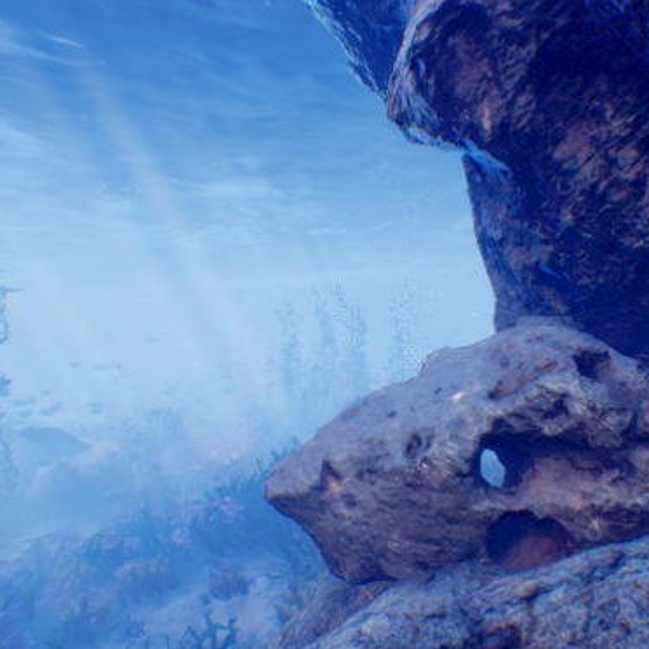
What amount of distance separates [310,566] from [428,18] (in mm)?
9523

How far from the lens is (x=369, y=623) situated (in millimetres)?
3812

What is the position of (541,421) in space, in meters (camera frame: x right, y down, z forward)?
(1.76, 0.79, 4.27)

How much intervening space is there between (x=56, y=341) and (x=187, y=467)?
4340 cm

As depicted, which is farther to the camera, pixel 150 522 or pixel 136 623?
pixel 150 522

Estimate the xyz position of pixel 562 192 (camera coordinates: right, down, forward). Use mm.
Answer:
(1940, -1061, 4344)

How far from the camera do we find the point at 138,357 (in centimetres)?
6933

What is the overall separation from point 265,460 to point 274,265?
32.3 meters

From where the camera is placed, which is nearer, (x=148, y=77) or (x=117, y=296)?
(x=148, y=77)

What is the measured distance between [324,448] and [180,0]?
1095cm

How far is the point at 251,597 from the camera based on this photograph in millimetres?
10872

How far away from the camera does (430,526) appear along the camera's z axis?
467 centimetres

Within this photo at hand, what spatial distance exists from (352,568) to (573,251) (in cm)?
349

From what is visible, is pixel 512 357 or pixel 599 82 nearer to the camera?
pixel 599 82

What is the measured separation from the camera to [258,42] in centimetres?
1403

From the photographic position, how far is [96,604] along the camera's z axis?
38.7 feet

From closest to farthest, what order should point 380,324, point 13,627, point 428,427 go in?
point 428,427 < point 13,627 < point 380,324

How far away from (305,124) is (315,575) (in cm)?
1427

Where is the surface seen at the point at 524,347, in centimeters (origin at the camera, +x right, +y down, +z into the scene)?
(183, 21, 486)

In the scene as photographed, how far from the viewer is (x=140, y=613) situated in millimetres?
11574

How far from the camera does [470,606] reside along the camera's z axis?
12.5ft

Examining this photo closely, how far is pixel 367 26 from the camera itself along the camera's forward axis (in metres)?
6.34

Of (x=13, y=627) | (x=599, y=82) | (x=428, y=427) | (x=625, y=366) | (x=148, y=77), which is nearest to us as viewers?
(x=599, y=82)
